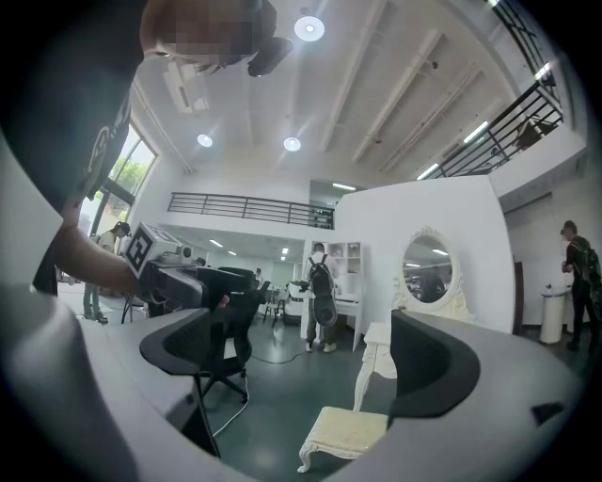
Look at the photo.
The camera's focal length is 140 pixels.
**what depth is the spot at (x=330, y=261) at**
I'd estimate 2.09 meters.

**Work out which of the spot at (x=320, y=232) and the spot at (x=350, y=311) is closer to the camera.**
The closer one is the spot at (x=350, y=311).

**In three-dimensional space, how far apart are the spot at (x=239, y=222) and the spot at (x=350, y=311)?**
Roughly 3.64 meters.

